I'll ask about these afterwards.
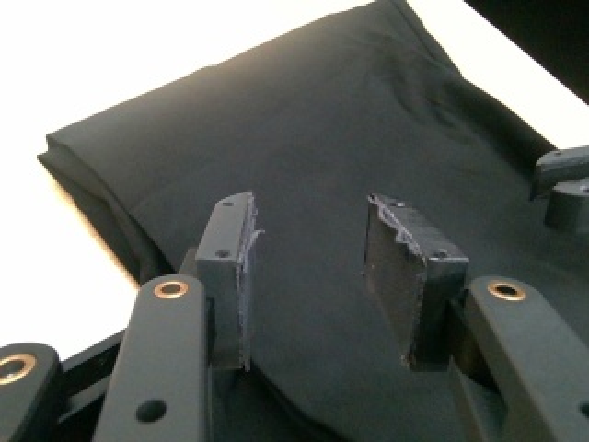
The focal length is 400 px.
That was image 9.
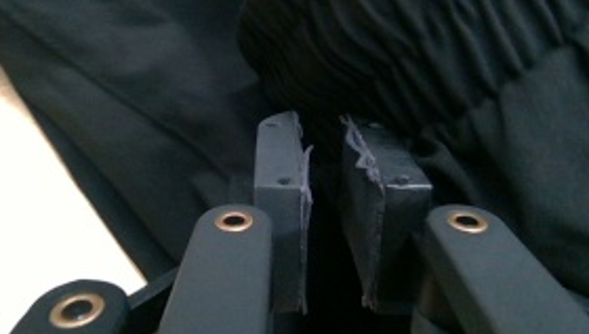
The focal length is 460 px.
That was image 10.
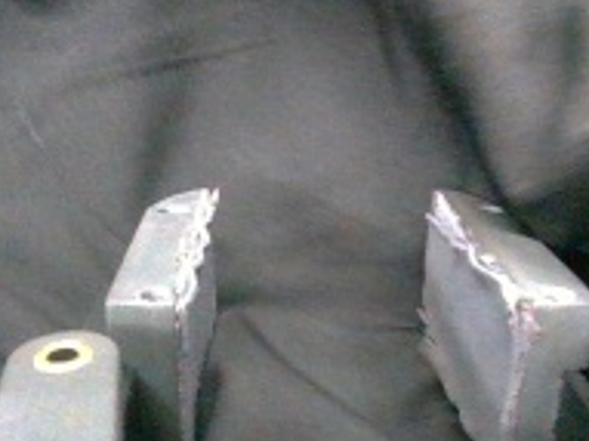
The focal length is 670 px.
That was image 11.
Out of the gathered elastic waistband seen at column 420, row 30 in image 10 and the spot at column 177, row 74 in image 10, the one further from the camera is the spot at column 177, row 74 in image 10.
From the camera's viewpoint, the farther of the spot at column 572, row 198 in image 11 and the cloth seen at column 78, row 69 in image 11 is the cloth seen at column 78, row 69 in image 11.
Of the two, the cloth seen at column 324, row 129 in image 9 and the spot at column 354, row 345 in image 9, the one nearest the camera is the spot at column 354, row 345 in image 9.
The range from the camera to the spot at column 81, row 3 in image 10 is 156 mm.
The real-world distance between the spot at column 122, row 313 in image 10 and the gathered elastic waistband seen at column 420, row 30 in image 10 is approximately 89 mm.
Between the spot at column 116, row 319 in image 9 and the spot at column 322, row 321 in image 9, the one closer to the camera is the spot at column 116, row 319 in image 9.
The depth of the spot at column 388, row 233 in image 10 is 84 mm.
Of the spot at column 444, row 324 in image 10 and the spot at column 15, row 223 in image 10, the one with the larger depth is the spot at column 15, row 223 in image 10.
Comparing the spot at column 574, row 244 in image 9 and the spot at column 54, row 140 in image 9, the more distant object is the spot at column 574, row 244 in image 9.
